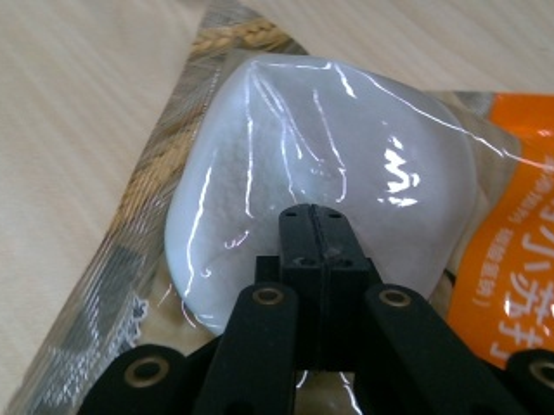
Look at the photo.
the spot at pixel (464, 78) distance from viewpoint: 162 millimetres
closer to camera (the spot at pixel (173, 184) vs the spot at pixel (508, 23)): The spot at pixel (173, 184)
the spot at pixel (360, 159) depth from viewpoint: 122 millimetres
